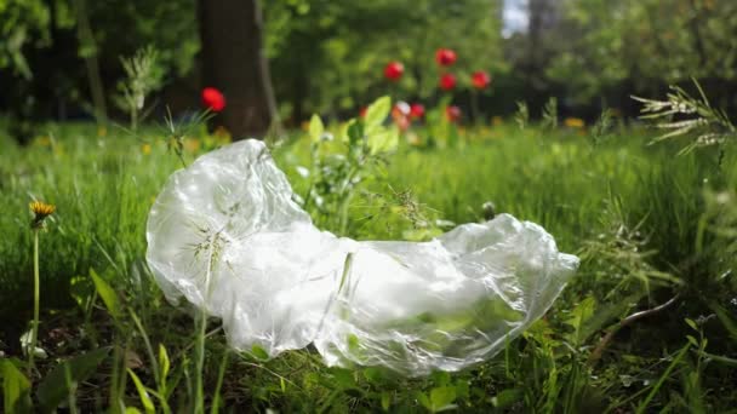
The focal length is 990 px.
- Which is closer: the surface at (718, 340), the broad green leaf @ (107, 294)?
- The broad green leaf @ (107, 294)
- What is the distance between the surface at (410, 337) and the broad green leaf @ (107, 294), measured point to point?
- 25.5 cm
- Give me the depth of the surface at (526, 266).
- 89.2 cm
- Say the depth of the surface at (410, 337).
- 84.5 cm
